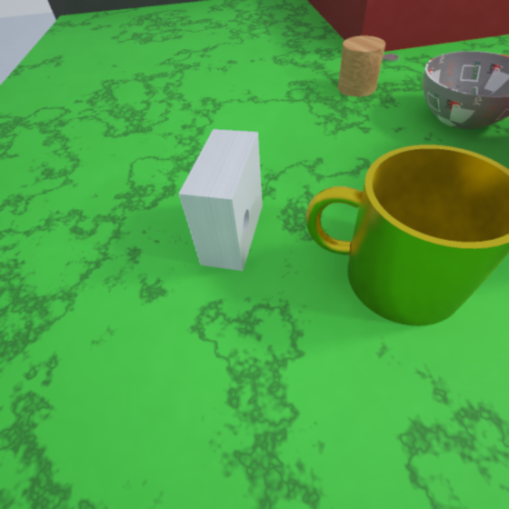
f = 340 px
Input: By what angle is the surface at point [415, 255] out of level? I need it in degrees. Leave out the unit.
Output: 90
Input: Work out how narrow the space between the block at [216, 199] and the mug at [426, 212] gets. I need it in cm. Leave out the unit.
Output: 4.2
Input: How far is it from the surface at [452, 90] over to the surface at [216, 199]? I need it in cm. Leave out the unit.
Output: 25.9
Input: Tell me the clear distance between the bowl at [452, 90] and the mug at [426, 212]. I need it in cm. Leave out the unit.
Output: 14.5
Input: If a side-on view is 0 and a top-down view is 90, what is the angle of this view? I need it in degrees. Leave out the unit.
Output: 51
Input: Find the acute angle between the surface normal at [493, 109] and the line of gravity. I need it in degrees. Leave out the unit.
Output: 77
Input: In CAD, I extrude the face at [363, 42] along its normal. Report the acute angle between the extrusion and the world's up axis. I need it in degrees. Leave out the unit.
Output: 0
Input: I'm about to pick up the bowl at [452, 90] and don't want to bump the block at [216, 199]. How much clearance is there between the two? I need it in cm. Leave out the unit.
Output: 19.9
